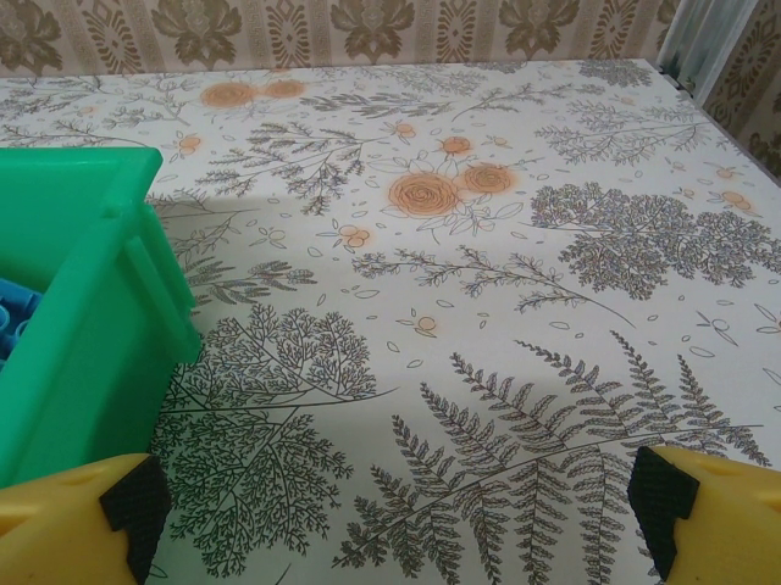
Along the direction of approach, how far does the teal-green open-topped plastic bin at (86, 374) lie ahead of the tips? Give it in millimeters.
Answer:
37 mm more.
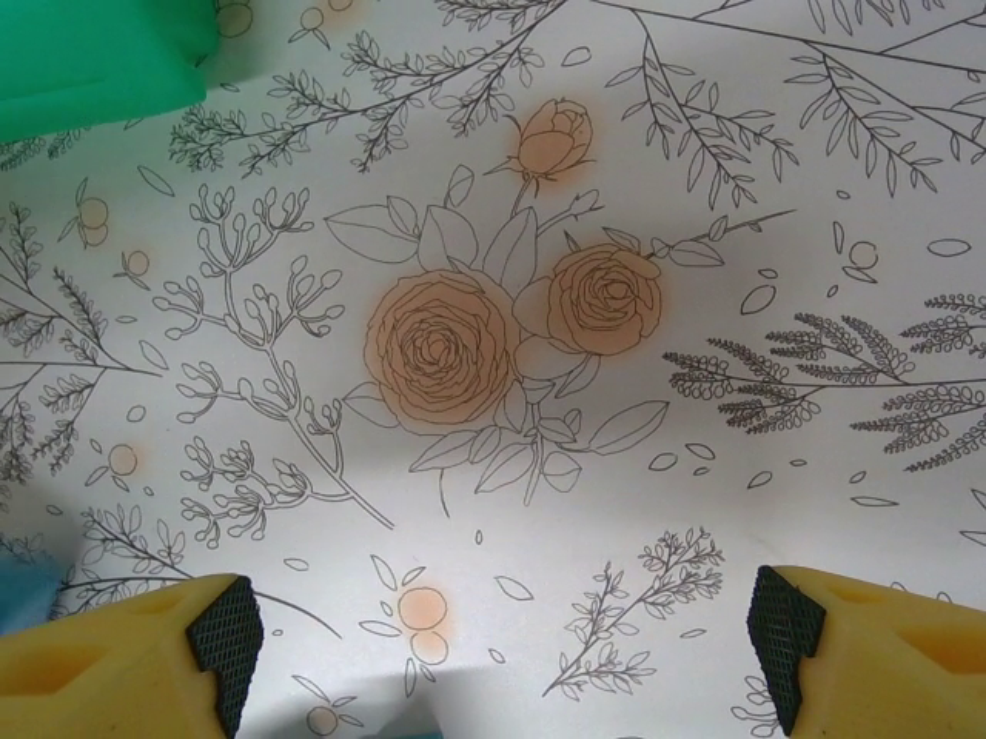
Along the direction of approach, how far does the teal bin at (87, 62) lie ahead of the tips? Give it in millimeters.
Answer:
72 mm more.
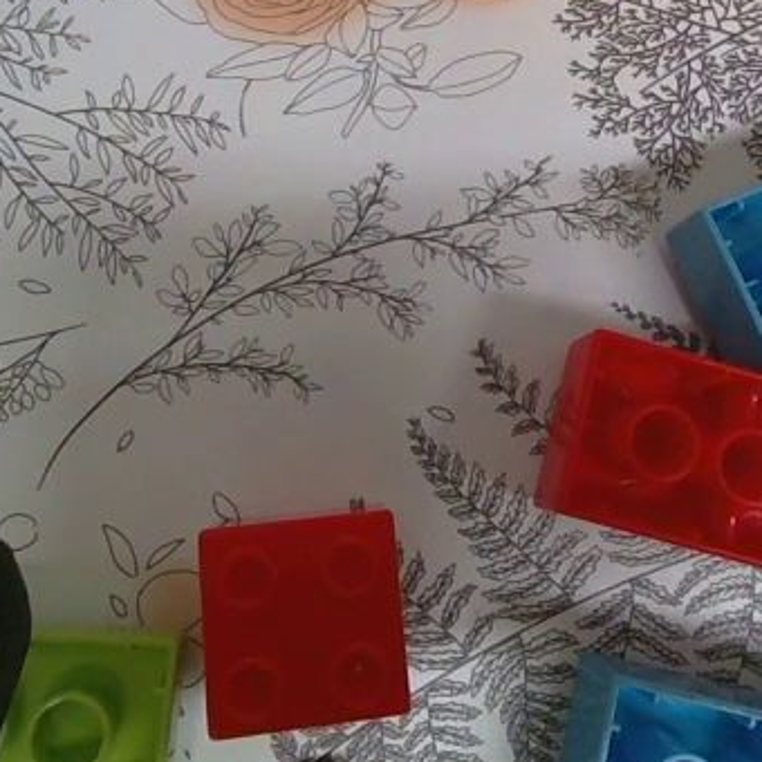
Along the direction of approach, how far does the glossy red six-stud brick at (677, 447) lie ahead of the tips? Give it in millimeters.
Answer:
51 mm more.
